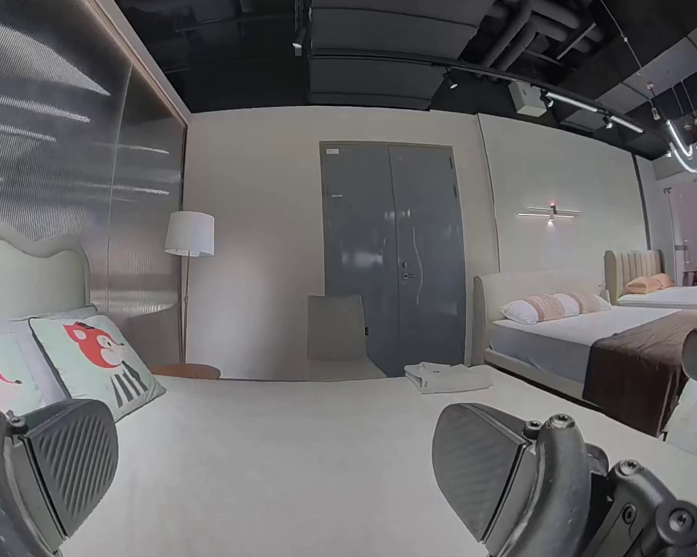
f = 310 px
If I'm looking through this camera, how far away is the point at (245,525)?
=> about 1.4 feet
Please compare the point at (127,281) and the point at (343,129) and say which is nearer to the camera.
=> the point at (127,281)
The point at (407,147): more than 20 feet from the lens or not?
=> nope
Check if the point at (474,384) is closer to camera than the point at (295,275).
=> yep
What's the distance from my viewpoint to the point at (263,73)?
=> about 9.2 feet
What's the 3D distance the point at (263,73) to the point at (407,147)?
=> about 5.7 feet
